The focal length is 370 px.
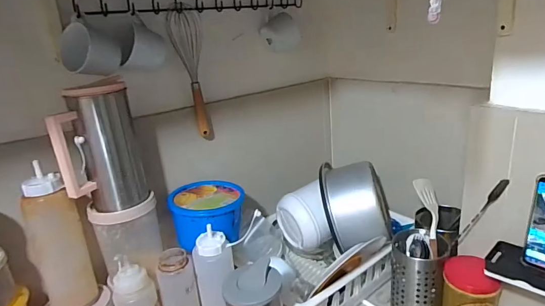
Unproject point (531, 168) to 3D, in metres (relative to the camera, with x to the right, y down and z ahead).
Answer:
(0.445, 0.026, 0.605)

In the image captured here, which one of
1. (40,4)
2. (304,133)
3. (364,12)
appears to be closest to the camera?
(40,4)

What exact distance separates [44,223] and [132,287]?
0.188 m

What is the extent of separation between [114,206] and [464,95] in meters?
0.809

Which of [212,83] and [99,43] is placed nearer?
[99,43]

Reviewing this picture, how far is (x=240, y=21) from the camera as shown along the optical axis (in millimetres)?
892

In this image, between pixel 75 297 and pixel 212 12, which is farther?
pixel 212 12

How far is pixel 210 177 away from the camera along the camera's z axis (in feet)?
3.153

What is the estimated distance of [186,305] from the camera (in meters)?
0.731

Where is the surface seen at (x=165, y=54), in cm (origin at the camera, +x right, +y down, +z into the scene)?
(-22.2, -20.7, 78.2)

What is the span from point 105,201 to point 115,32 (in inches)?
12.62

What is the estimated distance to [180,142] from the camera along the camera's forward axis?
2.873ft

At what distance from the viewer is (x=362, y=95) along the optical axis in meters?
1.013

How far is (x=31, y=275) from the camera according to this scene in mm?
664

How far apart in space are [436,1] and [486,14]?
636 millimetres

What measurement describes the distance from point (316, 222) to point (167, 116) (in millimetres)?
409

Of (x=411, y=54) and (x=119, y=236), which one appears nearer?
(x=119, y=236)

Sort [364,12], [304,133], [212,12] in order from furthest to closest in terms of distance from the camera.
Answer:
[304,133] > [364,12] > [212,12]

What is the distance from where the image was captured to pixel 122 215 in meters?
0.726

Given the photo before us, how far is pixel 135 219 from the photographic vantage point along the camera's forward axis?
2.282 ft

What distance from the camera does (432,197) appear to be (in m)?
0.805

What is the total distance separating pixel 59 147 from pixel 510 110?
2.500 feet

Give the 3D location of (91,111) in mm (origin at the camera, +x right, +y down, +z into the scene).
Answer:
(-308, -71, 646)
